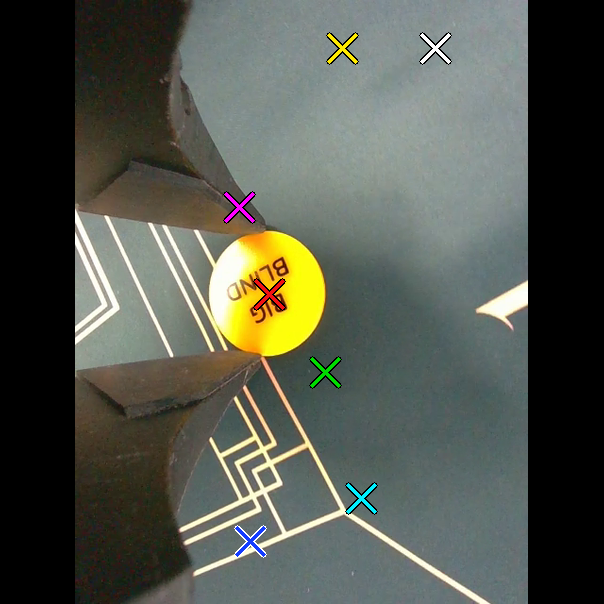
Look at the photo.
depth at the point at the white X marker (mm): 127
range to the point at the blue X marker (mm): 153
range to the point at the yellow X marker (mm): 138
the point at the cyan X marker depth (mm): 137
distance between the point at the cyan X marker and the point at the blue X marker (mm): 54
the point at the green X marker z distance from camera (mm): 141
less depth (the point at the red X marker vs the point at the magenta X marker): point at the magenta X marker
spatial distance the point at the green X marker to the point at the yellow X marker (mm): 122
